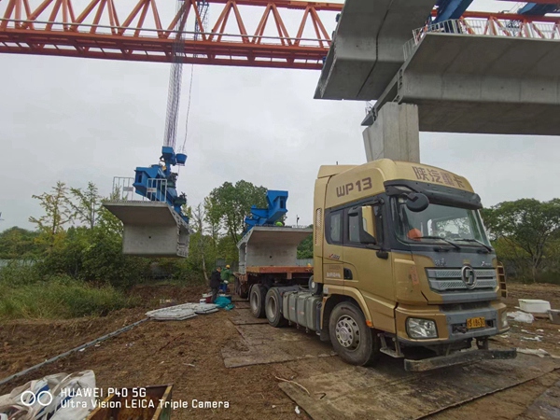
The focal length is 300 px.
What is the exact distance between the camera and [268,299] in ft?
26.2

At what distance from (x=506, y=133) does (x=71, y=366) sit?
14.1 m

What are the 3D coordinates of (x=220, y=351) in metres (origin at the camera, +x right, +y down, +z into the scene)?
(-1.04, 2.49, 5.34)

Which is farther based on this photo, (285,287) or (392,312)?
(285,287)

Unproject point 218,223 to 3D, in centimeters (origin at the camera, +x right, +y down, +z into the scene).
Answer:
(-539, 119, 2670)

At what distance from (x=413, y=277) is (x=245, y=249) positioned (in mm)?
9380

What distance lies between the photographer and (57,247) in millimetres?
17938

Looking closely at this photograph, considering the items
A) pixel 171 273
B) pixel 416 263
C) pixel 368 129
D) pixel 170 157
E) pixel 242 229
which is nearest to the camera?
pixel 416 263

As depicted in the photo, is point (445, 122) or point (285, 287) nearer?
point (285, 287)

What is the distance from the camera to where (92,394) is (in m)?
3.14

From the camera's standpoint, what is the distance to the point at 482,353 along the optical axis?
13.0 ft

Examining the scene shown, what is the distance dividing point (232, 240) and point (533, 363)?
80.4ft

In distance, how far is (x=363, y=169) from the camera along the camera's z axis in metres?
4.84

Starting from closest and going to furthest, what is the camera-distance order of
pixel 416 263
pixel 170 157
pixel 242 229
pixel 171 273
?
pixel 416 263 → pixel 170 157 → pixel 171 273 → pixel 242 229

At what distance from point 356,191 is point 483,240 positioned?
6.53 ft

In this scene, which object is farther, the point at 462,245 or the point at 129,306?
the point at 129,306

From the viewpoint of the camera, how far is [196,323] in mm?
7641

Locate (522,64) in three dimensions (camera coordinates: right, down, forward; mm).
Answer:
(7037, -4217, 8805)

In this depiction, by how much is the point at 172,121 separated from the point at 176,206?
4932 mm

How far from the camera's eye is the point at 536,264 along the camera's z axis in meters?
22.4

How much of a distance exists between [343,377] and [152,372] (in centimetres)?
270

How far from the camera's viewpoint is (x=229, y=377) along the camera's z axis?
418 centimetres

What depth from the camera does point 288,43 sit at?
1440 cm
